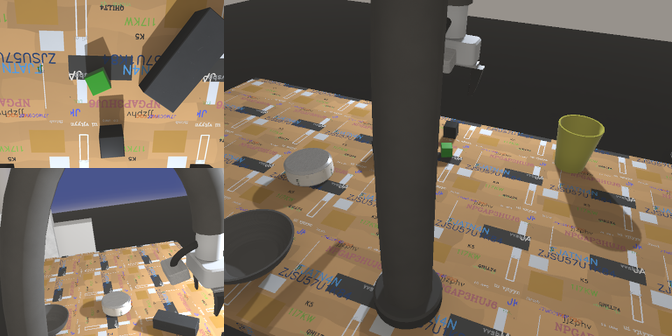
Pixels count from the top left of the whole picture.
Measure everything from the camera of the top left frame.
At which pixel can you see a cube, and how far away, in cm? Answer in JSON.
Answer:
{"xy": [112, 141], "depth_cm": 20.2}

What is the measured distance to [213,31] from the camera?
172 millimetres

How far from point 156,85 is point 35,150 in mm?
186

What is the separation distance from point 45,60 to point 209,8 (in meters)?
0.186

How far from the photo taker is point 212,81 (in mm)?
218

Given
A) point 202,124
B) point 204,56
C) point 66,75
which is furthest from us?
point 202,124

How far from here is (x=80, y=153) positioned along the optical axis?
23.9 centimetres

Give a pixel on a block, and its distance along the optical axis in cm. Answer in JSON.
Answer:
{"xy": [98, 81], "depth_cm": 19.0}

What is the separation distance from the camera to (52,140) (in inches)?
9.16

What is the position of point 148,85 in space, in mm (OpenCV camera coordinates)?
(40, 1, 185)

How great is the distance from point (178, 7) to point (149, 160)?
20.6 centimetres

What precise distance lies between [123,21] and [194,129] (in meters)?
0.173

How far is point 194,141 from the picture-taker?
240mm

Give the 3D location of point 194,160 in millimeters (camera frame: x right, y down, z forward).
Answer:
(120, 111, 248)

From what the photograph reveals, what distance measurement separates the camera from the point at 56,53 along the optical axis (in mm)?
203

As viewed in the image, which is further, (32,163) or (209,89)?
(32,163)

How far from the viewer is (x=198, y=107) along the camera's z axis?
0.744ft

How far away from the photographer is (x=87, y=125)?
0.228 metres

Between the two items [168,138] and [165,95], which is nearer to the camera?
[165,95]
